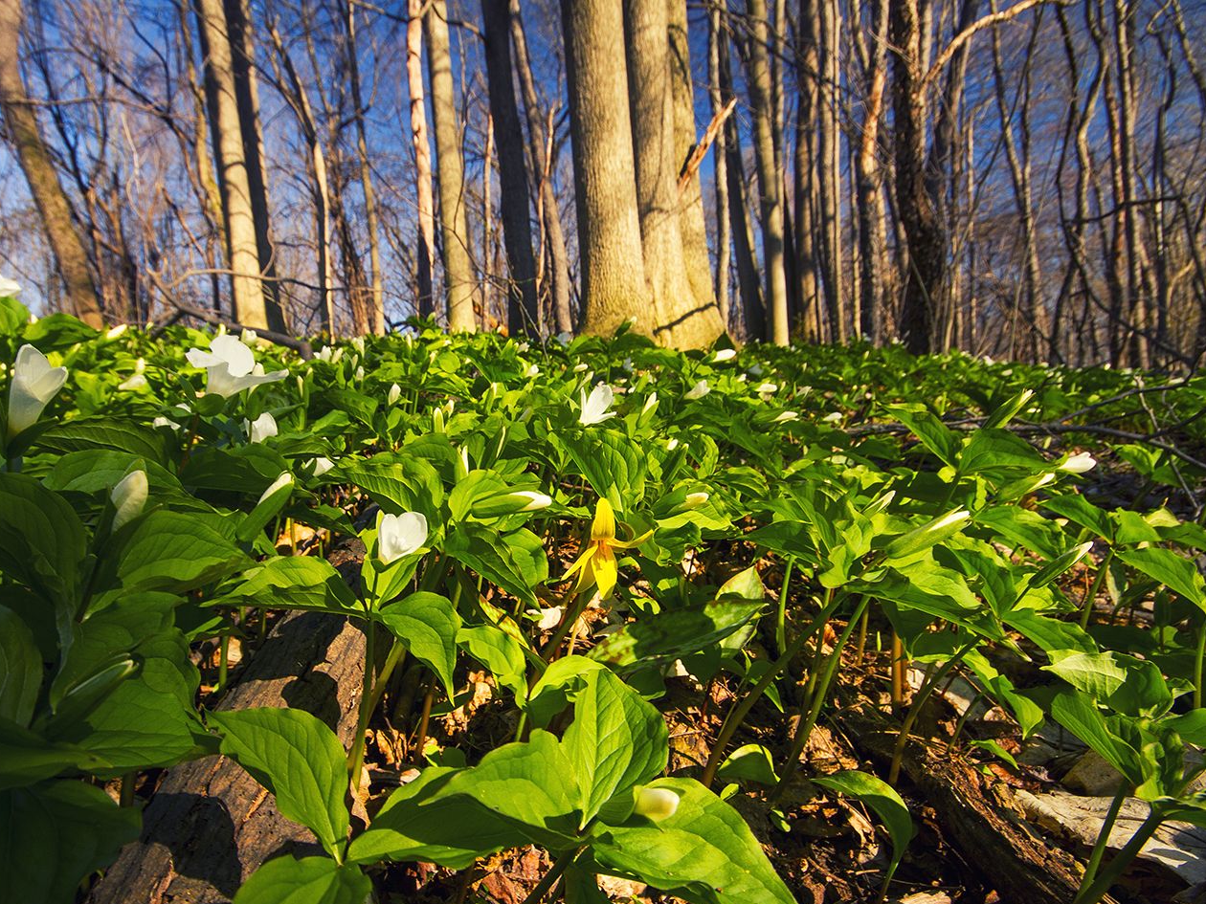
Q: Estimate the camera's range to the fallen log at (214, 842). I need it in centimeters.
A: 49.0
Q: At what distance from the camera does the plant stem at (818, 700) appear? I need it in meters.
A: 0.649
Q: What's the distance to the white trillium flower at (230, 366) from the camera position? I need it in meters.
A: 0.682
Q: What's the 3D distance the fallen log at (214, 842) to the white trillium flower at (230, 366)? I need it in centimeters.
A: 37.4
